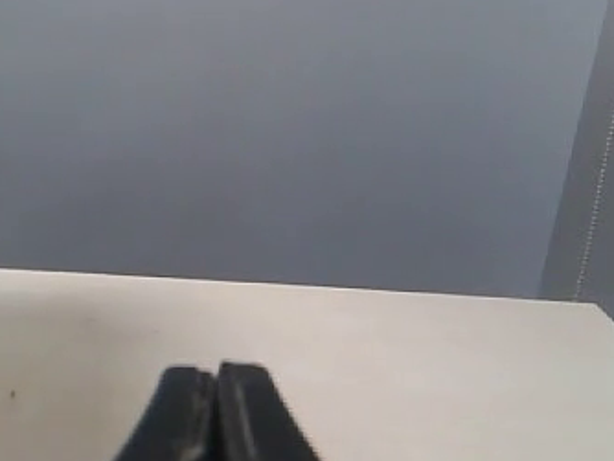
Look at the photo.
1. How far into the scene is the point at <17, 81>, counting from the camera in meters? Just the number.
0.893
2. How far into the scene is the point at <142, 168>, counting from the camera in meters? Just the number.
0.950
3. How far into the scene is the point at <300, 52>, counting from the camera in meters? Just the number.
0.927
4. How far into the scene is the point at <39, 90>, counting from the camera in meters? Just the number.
0.900
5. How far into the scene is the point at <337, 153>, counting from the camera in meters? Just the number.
0.976
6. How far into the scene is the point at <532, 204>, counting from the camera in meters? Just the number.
1.029
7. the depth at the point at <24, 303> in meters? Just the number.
0.641
